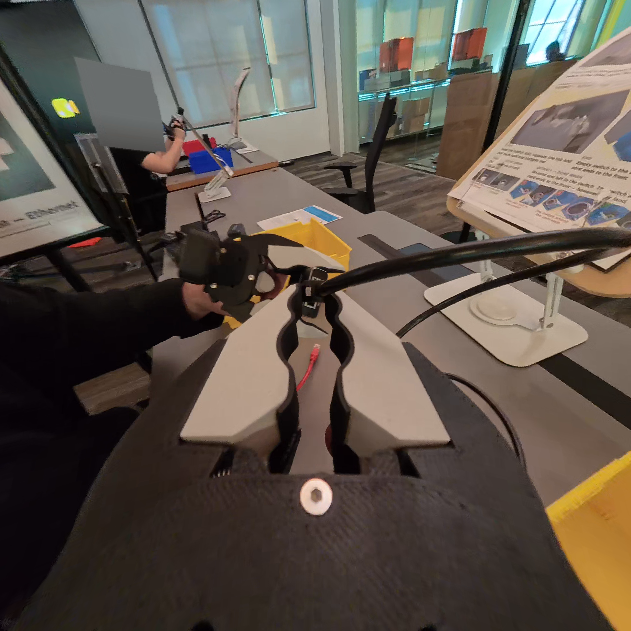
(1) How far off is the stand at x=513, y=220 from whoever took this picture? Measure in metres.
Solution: 0.367
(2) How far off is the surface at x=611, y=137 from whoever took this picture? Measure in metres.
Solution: 0.322
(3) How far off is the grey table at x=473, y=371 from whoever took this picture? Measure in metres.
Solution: 0.404
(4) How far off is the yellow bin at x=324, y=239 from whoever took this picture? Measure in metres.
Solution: 0.637
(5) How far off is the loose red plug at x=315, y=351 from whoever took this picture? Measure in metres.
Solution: 0.456
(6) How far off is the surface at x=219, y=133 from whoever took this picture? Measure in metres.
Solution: 4.345
